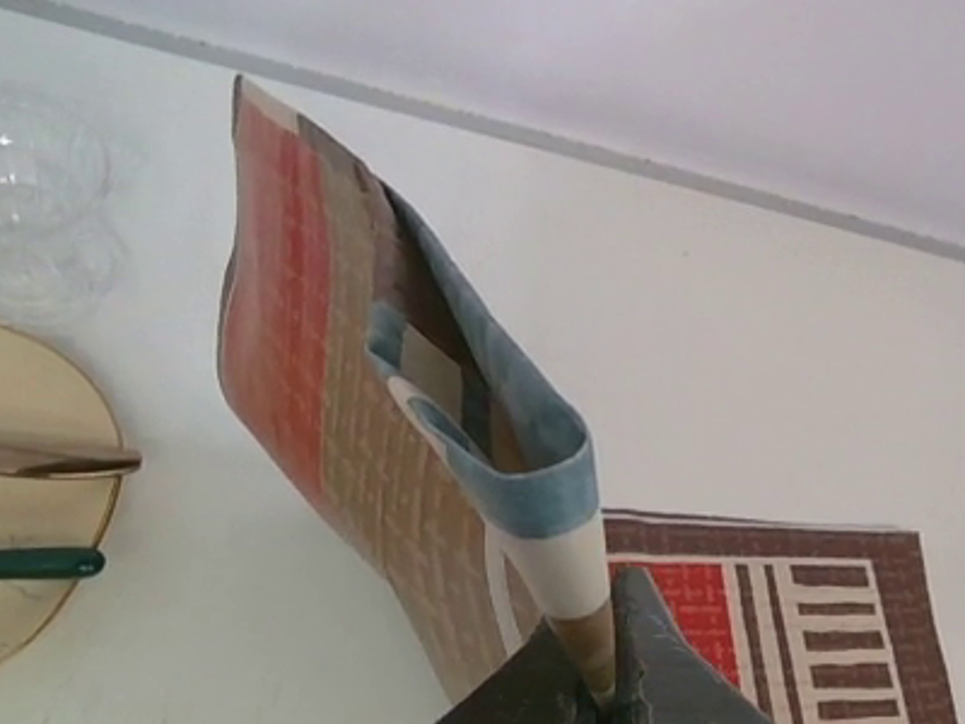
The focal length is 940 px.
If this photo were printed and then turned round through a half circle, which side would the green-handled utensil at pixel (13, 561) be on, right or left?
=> Right.
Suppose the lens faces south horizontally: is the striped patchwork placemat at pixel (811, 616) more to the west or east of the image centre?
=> West.
